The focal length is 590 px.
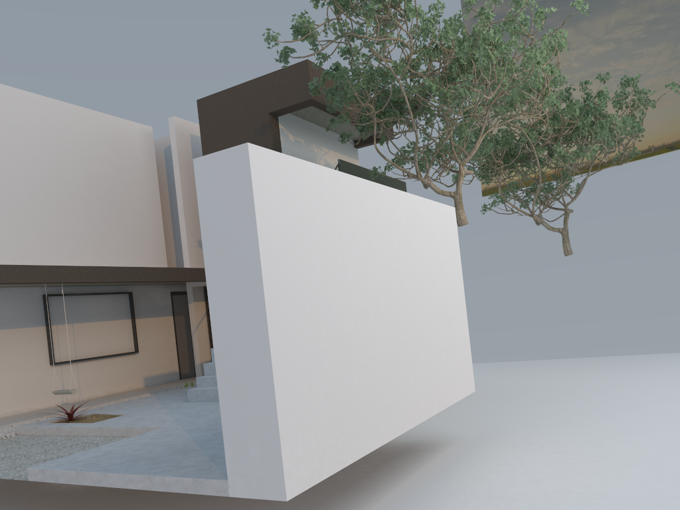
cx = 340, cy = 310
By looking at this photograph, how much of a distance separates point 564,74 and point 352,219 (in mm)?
17734

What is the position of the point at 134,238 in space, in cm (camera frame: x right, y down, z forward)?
(-442, -154, 1261)

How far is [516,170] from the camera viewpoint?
14.7 meters

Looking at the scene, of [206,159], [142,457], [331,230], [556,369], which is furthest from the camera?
[556,369]

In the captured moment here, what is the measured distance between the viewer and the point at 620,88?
43.4ft

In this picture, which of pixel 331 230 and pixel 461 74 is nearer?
pixel 331 230

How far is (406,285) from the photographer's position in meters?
5.87

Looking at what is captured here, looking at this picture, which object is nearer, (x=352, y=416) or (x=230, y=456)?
(x=230, y=456)

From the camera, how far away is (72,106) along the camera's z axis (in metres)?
11.6

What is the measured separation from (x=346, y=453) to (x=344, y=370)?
0.64 metres

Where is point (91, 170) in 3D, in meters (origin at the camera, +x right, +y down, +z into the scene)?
(-5.02, -2.81, 11.82)

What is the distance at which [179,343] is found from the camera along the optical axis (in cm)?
1352

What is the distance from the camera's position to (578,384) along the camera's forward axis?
10.9 meters

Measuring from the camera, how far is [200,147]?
1350cm

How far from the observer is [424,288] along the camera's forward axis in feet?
20.7

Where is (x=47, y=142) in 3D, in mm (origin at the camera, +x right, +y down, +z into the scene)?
(-5504, -3161, 11031)

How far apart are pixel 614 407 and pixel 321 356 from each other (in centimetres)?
607

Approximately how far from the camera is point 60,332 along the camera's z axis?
35.6ft

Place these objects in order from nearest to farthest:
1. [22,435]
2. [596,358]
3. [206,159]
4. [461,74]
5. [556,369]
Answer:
[206,159], [22,435], [461,74], [556,369], [596,358]

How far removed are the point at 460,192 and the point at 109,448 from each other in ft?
21.1

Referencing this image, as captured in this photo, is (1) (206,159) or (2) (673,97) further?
(2) (673,97)

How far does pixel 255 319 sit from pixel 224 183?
0.94 meters

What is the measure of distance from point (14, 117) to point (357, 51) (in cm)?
637
